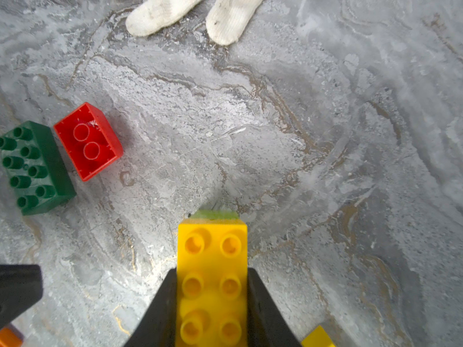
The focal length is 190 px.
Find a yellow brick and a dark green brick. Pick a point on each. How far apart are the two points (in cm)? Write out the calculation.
Yellow brick: pixel (211, 269), depth ≈ 8.6 cm
Dark green brick: pixel (41, 186), depth ≈ 14.4 cm
Offset across the image ≈ 13.0 cm
Depth offset = 14.4 - 8.6 = 5.8 cm
Total distance = √(offset across the image² + depth offset²) = √(13.0² + 5.8²) = 14.2 cm
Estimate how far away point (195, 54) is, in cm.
16.9
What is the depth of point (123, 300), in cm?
15.5
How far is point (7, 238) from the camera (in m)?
0.163
